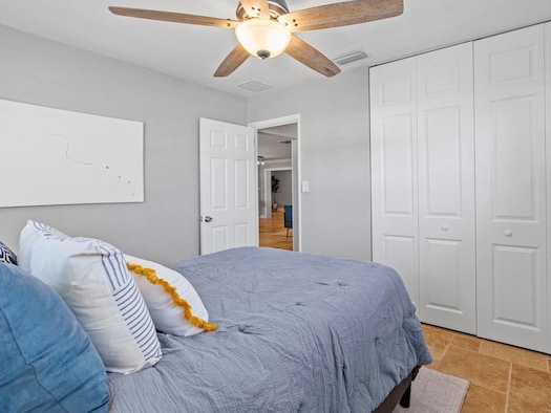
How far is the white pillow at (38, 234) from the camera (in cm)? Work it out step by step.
Endpoints: (18, 265), (58, 230)
Actual size ≈ 19.6 cm
Size in the image = √((58 - 18)² + (265 - 230)²) = 53 px
Focal length ≈ 320 px
Distance from the camera = focal length · actual size / size in the image = 320 · 19.6 / 53 = 118.3 cm
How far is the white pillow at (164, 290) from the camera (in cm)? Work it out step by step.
Endpoints: (124, 254), (216, 328)
Actual size ≈ 39.7 cm
Size in the image = √((216 - 124)² + (328 - 254)²) = 118 px
Distance from the camera = focal length · actual size / size in the image = 320 · 39.7 / 118 = 107.7 cm
